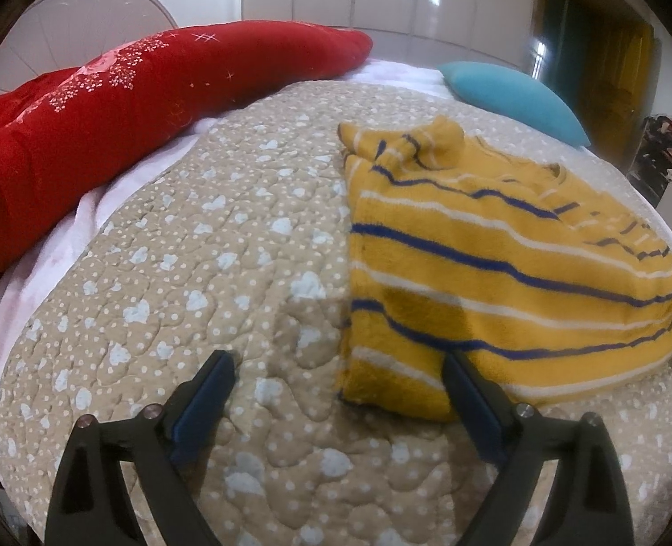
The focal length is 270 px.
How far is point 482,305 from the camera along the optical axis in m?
0.110

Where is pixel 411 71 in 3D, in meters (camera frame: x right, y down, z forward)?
(0.279, -0.753, 0.796)

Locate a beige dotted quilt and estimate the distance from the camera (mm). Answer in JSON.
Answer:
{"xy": [207, 267], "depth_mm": 141}

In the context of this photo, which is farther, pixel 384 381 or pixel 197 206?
pixel 197 206

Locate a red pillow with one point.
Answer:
[118, 111]

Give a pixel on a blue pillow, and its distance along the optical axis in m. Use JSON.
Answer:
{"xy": [516, 98], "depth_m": 0.468}

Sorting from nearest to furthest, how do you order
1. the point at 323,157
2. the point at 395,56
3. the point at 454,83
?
the point at 323,157 < the point at 454,83 < the point at 395,56

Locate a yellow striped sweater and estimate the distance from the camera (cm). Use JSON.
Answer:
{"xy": [498, 281], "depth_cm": 11.4}

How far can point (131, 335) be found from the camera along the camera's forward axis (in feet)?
0.350

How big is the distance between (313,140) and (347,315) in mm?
201

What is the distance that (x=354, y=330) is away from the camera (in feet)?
0.333

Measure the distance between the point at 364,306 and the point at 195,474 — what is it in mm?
95

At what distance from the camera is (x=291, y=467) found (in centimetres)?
8.0

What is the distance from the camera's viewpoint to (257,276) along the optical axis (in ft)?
0.461

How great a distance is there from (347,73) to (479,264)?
803 mm

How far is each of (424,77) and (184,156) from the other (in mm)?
873

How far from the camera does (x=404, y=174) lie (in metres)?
0.153

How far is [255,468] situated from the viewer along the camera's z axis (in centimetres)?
7.7

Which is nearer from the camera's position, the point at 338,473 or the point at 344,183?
the point at 338,473

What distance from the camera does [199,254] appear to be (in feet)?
0.485

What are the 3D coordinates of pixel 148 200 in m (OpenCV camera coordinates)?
(-0.154, -0.060, 0.181)
